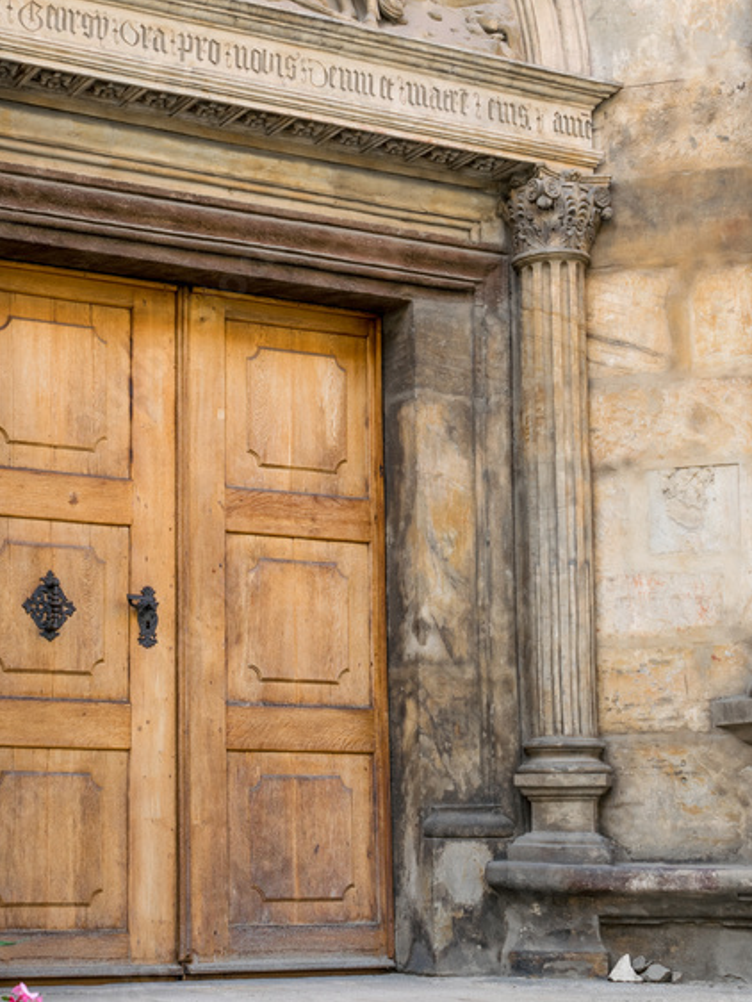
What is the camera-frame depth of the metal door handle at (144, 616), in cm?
750.4
